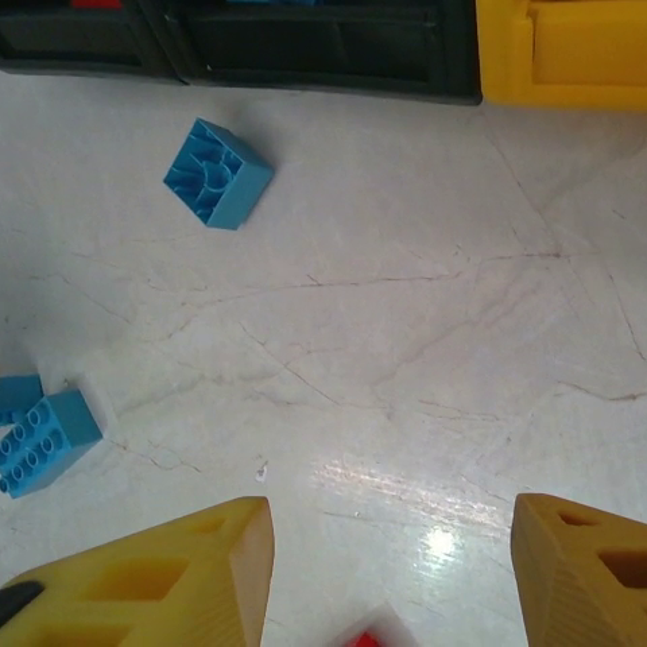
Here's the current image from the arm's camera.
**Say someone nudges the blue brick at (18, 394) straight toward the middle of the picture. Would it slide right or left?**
right

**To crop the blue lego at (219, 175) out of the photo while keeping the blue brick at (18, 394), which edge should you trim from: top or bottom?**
top

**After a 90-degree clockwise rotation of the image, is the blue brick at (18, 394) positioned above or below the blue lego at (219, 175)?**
above

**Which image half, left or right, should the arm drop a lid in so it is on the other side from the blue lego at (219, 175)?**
right

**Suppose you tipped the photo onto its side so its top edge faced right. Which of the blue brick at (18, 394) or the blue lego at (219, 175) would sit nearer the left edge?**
the blue brick

